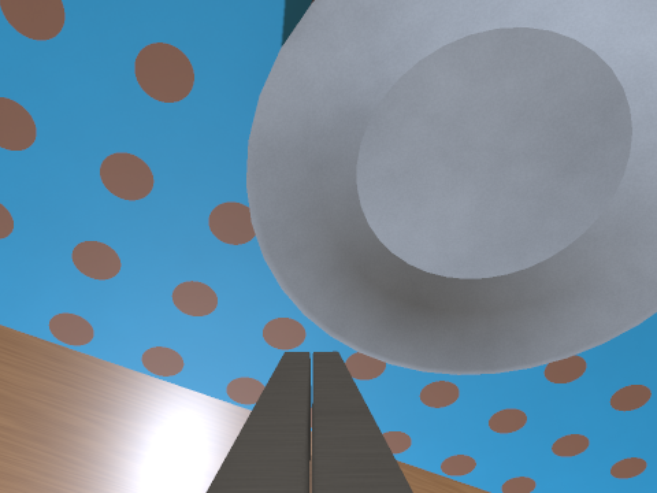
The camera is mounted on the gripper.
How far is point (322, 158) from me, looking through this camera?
178 mm
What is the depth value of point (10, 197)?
196 mm
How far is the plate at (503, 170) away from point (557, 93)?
30 mm
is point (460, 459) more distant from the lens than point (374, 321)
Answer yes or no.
yes
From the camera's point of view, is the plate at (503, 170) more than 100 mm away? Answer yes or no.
yes
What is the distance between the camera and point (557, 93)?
173 mm
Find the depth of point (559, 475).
296 mm
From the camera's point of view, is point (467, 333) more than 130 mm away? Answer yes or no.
yes
